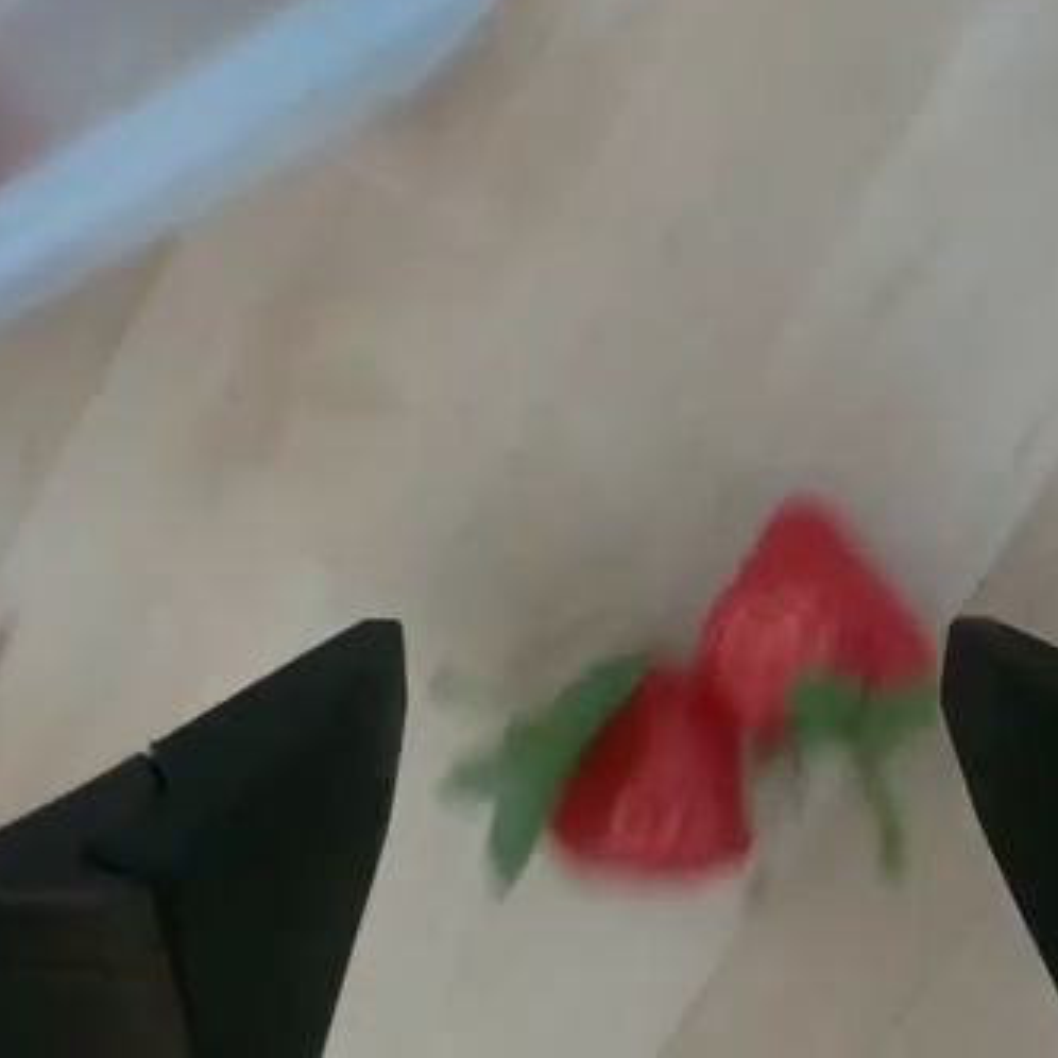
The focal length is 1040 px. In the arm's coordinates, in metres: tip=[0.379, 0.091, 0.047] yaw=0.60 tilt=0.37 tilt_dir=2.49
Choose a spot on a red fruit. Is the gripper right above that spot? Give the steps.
Red fruit: pixel (811, 616)
Spot straight below the gripper: (692, 634)
Offset right in the image ≈ 0.015 m
Offset up in the image ≈ 0.003 m
Image right, in the arm's axes = (cos(yaw), sin(yaw)) = (cos(0.60), sin(0.60)) = (0.825, 0.565)
Image up, in the arm's axes = (-sin(yaw), cos(yaw)) = (-0.565, 0.825)
Move = offset right × image right + offset up × image up = 0.015 × (0.825, 0.565) + 0.003 × (-0.565, 0.825) = (0.011, 0.011) m
Goal = tip + move = (0.379, 0.091) + (0.011, 0.011) = (0.390, 0.102) m
Distance to move = √(0.011² + 0.011²) = 0.016 m
Lined up (within 0.02 m)? 0.016 < 0.02, so yes
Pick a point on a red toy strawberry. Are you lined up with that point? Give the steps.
Red toy strawberry: pixel (613, 769)
Spot straight below the gripper: (692, 634)
Offset right in the image ≈ -0.010 m
Offset up in the image ≈ -0.018 m
Image right, in the arm's axes = (cos(yaw), sin(yaw)) = (cos(0.60), sin(0.60)) = (0.825, 0.565)
Image up, in the arm's axes = (-sin(yaw), cos(yaw)) = (-0.565, 0.825)
Move = offset right × image right + offset up × image up = -0.010 × (0.825, 0.565) + (-0.018) × (-0.565, 0.825) = (0.002, -0.020) m
Goal = tip + move = (0.379, 0.091) + (0.002, -0.020) = (0.381, 0.071) m
Distance to move = √(0.002² + (-0.020)²) = 0.02010 m
Lined up (within 0.02 m)? 0.02010 ≥ 0.02, so no
